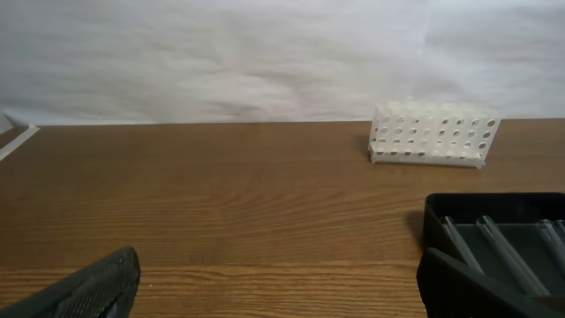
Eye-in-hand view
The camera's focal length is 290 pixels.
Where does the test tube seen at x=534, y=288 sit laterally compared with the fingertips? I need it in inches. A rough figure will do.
10 inches right.
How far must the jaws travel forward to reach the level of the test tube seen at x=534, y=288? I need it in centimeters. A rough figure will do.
Approximately 13 centimeters.
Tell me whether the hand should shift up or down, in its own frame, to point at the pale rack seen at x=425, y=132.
Down.
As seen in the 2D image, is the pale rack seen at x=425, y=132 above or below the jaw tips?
Above.
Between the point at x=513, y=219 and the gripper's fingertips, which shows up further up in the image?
The point at x=513, y=219.
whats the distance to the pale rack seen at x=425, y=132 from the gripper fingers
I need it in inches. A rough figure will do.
Approximately 17 inches.
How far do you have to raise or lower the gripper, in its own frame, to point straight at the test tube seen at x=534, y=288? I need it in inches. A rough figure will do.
6 inches down.
